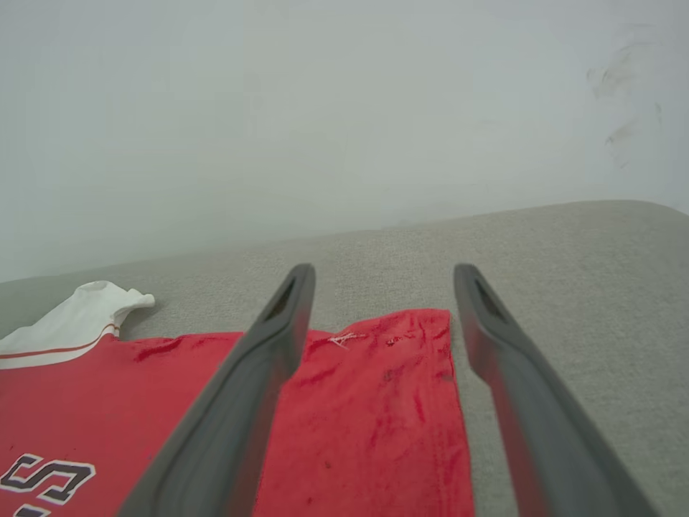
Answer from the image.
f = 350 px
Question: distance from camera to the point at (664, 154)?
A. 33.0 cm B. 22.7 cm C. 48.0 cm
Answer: C

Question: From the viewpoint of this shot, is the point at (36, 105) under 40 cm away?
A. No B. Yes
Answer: A

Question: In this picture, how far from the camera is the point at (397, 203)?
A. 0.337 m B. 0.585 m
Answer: B

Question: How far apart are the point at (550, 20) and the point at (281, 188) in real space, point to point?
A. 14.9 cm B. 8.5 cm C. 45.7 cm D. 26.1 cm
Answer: C

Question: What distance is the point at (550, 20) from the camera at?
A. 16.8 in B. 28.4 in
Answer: A

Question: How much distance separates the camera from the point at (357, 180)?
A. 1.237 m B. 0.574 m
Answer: B

